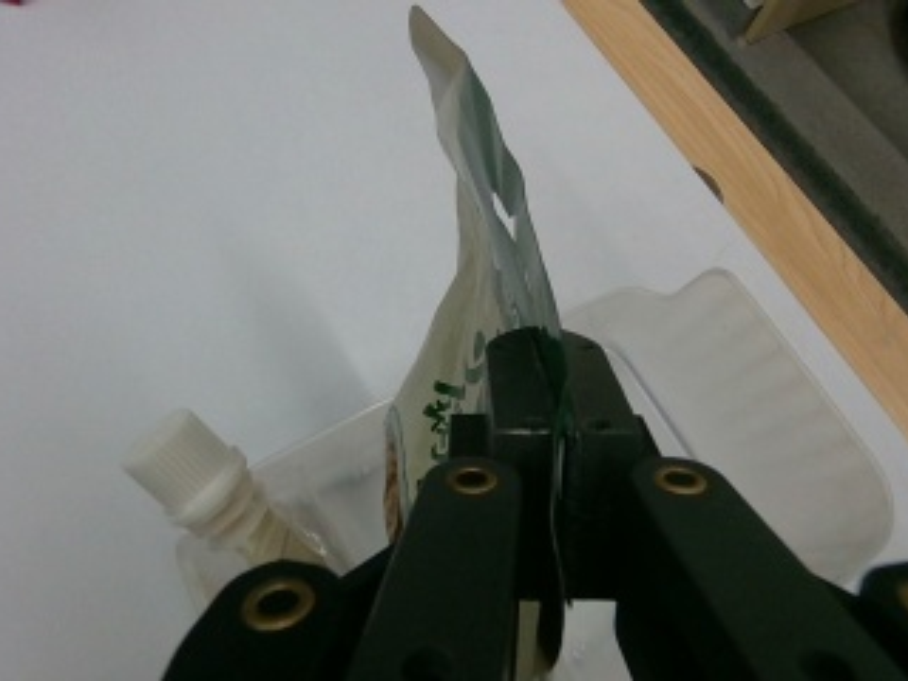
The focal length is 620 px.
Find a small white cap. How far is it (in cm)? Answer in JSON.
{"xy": [183, 461], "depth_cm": 12.3}
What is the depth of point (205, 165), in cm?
33.9
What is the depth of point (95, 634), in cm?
24.4
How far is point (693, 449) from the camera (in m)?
0.321
